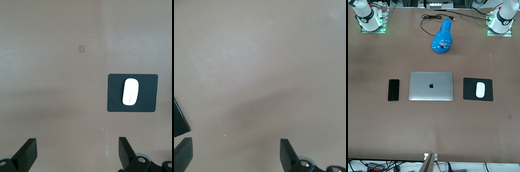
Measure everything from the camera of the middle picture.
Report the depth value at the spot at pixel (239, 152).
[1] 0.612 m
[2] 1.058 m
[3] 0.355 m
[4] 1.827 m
1
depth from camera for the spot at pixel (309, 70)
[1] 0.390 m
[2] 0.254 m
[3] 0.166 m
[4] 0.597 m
4
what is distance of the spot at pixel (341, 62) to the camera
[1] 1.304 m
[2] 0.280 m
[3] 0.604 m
3
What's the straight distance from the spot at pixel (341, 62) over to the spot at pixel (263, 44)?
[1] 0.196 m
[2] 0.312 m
2
